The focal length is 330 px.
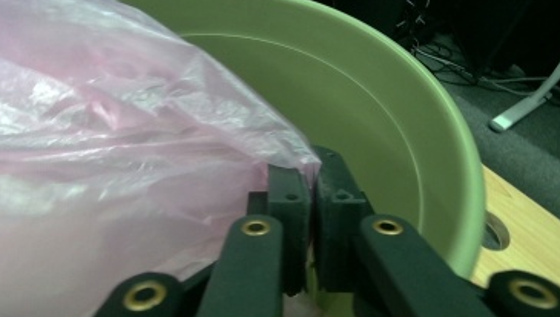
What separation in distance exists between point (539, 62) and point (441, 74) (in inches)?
18.42

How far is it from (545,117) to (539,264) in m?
1.662

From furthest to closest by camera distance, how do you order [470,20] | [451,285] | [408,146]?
[470,20], [408,146], [451,285]

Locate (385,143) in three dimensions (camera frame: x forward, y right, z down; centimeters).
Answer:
(18.9, 6.0, -0.9)

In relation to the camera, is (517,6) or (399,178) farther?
(517,6)

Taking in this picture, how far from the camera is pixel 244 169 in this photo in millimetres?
104

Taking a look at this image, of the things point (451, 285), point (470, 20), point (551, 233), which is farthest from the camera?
point (470, 20)

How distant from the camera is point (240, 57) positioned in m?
0.224

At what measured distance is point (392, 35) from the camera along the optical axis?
1.579m

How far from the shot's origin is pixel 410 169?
0.549 feet

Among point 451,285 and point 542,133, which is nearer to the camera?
point 451,285

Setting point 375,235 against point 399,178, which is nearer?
point 375,235

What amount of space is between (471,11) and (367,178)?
6.049 feet

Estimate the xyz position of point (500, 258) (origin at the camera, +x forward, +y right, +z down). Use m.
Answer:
(0.333, 0.219, 0.099)

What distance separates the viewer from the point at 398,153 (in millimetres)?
179

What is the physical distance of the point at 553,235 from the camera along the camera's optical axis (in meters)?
0.360

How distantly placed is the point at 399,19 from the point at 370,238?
1.730 m

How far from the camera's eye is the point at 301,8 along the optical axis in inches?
7.80

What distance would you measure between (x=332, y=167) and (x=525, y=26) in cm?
183.9

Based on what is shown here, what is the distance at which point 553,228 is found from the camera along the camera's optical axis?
36.5 cm

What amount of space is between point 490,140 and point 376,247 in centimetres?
165.3

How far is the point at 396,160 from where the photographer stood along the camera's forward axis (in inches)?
7.07

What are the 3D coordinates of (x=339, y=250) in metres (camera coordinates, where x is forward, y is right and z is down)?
(0.079, 0.014, 0.022)
